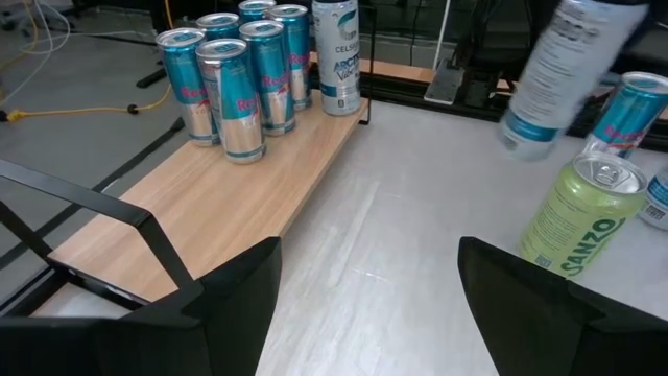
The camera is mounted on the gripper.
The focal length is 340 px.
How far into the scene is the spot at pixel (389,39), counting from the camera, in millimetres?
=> Around 3524 mm
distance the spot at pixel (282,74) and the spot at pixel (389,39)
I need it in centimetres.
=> Around 349.2 cm
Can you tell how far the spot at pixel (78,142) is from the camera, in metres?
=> Around 2.052 m
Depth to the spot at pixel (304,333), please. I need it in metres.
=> Around 0.306 m
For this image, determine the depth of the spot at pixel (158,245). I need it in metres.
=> Around 0.184 m
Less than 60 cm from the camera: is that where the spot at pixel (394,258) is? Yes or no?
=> Yes
